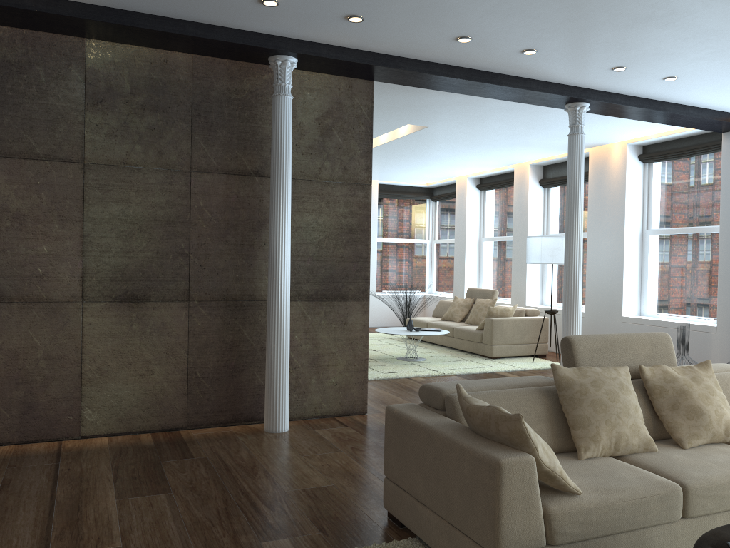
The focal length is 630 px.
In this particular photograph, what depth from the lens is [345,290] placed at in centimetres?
543

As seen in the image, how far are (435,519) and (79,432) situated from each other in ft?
9.84

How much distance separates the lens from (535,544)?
2472 millimetres

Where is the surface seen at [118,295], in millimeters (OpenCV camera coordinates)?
(-1827, 161, 4689)

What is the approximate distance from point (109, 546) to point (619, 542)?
2.26m

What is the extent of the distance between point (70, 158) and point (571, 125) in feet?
14.5

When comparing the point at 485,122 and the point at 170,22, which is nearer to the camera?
the point at 170,22

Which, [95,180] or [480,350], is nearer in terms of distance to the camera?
[95,180]

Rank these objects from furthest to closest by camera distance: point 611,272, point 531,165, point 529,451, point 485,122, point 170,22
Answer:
point 531,165 → point 611,272 → point 485,122 → point 170,22 → point 529,451

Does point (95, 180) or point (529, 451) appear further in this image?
point (95, 180)

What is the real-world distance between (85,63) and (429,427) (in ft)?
11.9

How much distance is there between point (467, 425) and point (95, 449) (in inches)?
108

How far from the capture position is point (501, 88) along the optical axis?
18.4 ft

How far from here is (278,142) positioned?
486 cm

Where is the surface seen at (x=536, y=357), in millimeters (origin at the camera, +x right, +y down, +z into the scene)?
(2493, 1208, 9194)

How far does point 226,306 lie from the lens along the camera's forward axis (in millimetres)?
5015

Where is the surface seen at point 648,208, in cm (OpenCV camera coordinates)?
(387, -89, 862)

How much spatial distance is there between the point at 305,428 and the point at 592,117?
469 cm

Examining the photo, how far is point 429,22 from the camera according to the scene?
4376 millimetres

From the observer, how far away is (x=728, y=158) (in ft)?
23.5

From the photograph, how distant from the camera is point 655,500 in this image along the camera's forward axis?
2718 millimetres

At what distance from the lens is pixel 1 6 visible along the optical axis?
3.98 m

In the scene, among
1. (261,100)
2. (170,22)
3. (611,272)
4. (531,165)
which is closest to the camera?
(170,22)
